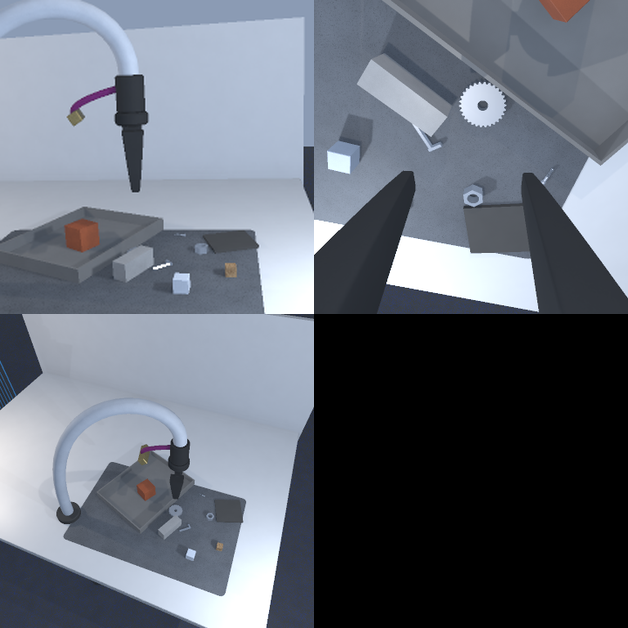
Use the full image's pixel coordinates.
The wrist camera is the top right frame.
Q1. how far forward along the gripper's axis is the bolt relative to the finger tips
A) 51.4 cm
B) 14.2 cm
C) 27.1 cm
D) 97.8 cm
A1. B)

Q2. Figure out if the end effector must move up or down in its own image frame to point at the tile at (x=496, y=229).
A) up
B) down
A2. B)

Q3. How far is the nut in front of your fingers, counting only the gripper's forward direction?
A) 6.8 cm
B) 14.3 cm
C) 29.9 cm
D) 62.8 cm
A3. B)

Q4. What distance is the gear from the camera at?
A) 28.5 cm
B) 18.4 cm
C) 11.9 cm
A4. A)

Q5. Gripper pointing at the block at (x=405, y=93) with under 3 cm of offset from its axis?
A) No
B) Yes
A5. A)

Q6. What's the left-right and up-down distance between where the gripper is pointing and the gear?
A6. Right by 1.2 cm, up by 1.1 cm

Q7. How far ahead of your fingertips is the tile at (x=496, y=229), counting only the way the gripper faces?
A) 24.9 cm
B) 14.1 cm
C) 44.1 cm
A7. B)

